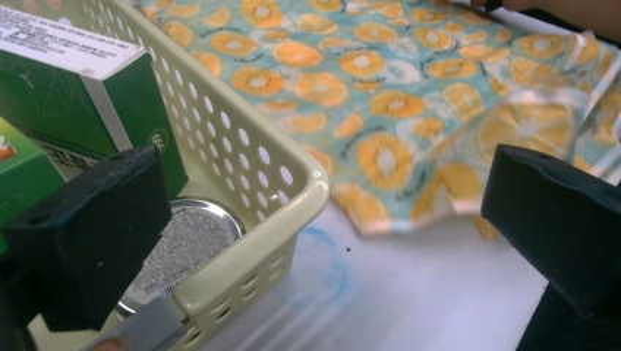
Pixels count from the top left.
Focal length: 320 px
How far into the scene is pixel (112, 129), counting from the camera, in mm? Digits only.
145
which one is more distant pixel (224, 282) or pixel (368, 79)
pixel (368, 79)
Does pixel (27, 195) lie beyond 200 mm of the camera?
no
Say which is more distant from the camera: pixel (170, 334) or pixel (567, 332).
pixel (567, 332)
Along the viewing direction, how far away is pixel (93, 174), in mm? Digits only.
67
